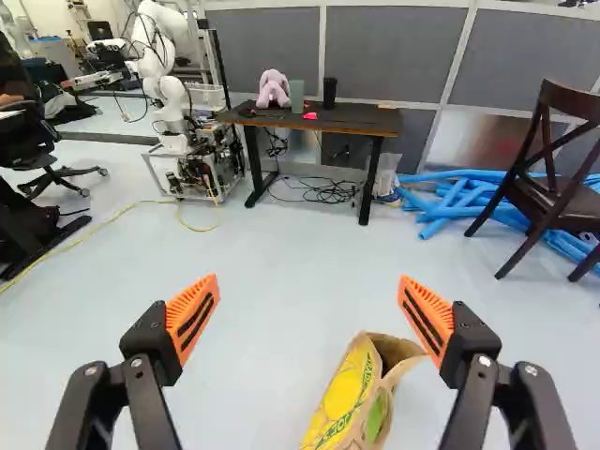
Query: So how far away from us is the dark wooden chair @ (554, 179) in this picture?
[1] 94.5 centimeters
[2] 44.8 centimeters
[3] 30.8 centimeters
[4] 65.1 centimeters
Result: [1]
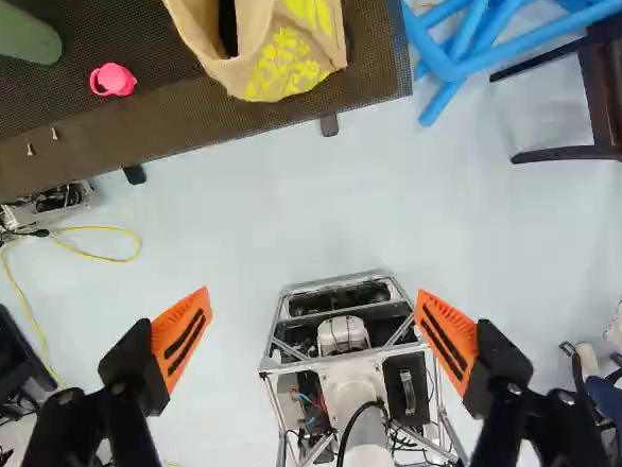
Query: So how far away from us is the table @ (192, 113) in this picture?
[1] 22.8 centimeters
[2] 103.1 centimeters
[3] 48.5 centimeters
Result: [3]
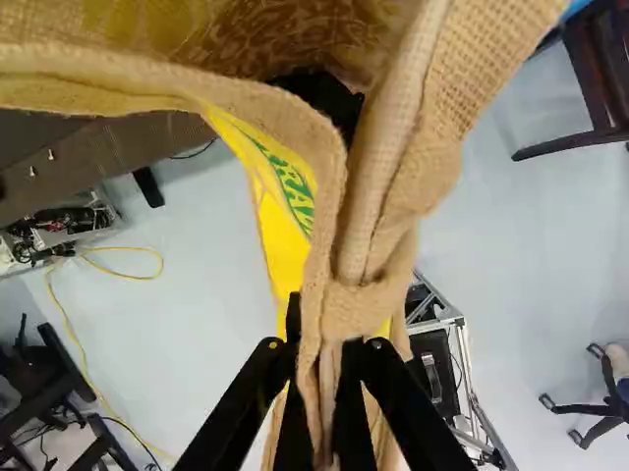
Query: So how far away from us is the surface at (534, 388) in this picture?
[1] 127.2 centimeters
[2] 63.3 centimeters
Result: [1]
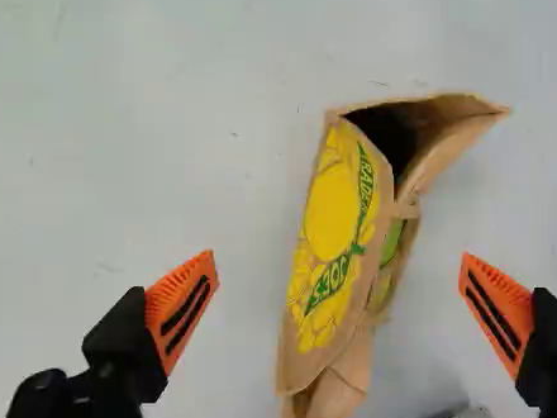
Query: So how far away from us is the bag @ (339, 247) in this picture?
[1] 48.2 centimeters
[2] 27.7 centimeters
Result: [1]
